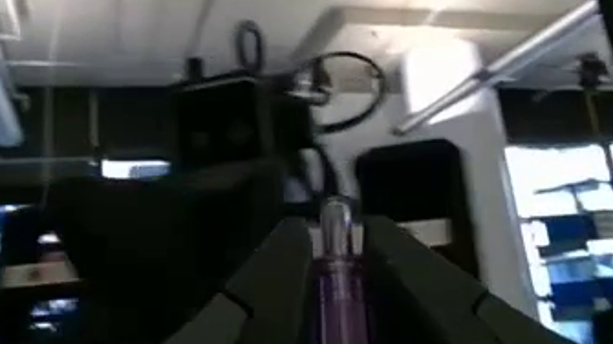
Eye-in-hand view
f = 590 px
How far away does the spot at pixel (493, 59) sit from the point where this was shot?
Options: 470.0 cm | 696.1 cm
470.0 cm
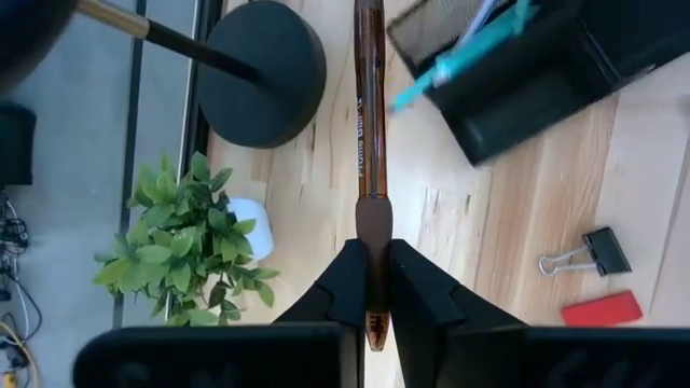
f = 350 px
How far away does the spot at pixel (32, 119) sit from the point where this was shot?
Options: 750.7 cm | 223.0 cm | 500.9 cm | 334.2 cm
223.0 cm
